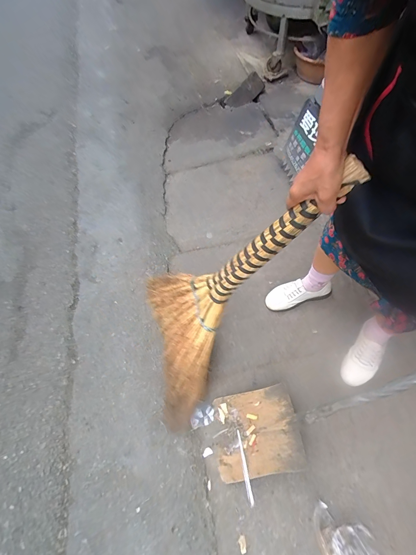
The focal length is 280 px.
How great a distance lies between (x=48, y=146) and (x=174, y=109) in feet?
2.212

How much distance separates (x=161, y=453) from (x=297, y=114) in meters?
1.585

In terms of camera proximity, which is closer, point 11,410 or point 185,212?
point 11,410

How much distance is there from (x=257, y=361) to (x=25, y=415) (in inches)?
27.11

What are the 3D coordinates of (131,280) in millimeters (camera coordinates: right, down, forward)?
(-277, 12, 1014)

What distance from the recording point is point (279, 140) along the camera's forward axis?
137.4cm

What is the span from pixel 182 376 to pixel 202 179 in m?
0.928

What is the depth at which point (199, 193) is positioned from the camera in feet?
4.196

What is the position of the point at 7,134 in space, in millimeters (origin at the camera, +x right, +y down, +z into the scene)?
(-803, -573, 1120)

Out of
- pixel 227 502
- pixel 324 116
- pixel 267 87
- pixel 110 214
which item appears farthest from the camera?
pixel 267 87

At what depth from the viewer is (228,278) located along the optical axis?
0.612 meters

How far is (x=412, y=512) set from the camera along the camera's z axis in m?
0.673

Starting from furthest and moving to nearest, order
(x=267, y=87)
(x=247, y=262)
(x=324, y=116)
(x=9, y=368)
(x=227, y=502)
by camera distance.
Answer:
(x=267, y=87) > (x=9, y=368) > (x=227, y=502) > (x=247, y=262) > (x=324, y=116)

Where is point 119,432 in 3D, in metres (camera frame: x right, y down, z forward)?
(-0.243, 0.427, 0.768)

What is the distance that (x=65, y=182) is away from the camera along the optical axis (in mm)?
1149

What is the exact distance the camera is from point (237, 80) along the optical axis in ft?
5.162

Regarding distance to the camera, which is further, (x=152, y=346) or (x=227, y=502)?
(x=152, y=346)

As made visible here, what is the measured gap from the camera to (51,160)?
3.821 ft

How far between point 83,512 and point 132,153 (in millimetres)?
1312

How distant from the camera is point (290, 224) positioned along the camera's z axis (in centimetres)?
48.4

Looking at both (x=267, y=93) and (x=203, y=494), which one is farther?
(x=267, y=93)

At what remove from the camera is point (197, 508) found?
70.0 cm

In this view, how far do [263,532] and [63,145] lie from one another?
59.07 inches
